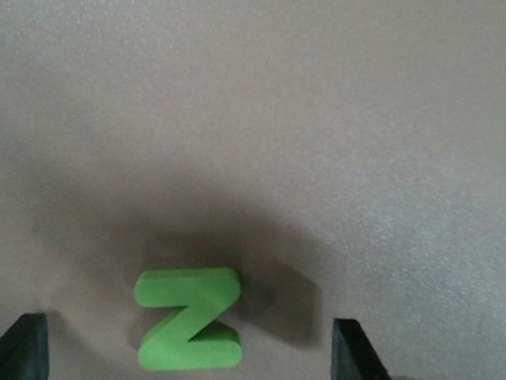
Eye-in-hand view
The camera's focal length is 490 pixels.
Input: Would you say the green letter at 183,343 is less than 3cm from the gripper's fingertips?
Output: yes
